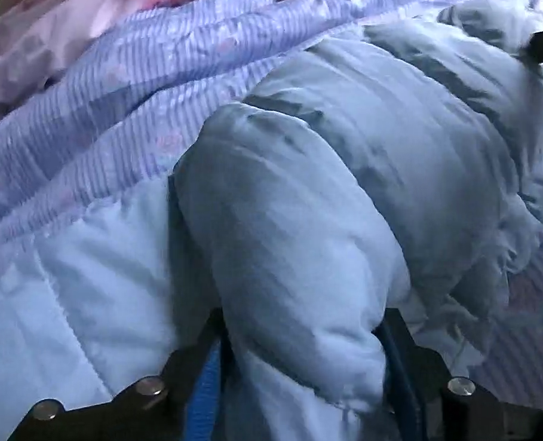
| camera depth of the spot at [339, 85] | 13.3 cm |
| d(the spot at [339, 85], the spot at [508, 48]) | 12.5 cm |
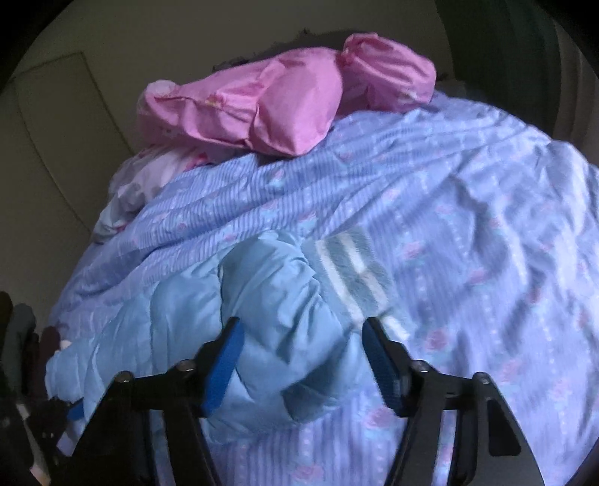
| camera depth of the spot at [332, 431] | 12.6 cm |
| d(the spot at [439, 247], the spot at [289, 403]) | 18.2 cm |
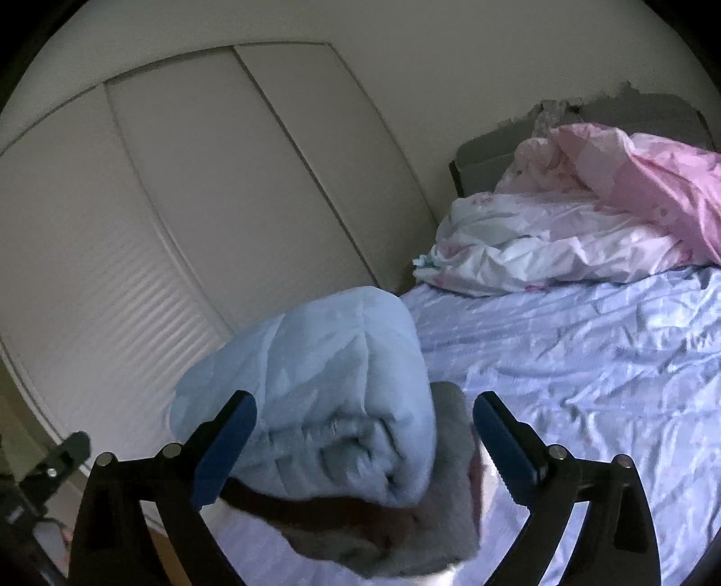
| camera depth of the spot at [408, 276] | 187.8 cm |
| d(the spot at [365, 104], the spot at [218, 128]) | 123.6 cm |
